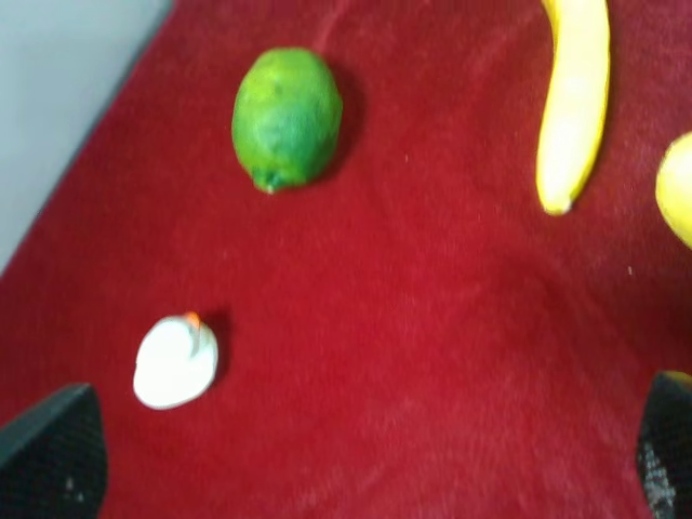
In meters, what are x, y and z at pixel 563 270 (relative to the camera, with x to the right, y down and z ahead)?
(0.123, 0.008, 0.370)

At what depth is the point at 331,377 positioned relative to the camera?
378mm

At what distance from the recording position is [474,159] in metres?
0.396

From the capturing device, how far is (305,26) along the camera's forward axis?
1.431 ft

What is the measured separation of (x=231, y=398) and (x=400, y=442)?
101 mm

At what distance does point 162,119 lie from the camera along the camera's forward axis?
435 millimetres

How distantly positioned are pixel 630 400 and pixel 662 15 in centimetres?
23.1

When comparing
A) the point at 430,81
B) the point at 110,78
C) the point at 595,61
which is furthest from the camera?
the point at 110,78

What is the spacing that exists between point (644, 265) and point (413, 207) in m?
0.132

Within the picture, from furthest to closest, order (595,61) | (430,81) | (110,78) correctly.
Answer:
(110,78) → (430,81) → (595,61)

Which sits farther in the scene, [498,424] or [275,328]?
[275,328]

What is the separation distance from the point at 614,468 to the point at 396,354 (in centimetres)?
12.6

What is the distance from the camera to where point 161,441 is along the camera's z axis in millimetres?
386

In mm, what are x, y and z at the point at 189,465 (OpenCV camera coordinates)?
(-89, 120, 379)

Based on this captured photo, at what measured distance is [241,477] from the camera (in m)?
0.372

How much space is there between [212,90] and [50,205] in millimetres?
131

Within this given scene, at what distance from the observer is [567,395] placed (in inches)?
13.92

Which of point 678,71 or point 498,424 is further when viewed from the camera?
point 678,71

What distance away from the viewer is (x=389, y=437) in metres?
0.364

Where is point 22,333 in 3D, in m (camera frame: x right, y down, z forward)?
(-0.205, 0.049, 0.421)

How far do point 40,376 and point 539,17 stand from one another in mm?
381

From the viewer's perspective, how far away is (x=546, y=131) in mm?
373

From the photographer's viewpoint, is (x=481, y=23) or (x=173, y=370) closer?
(x=173, y=370)
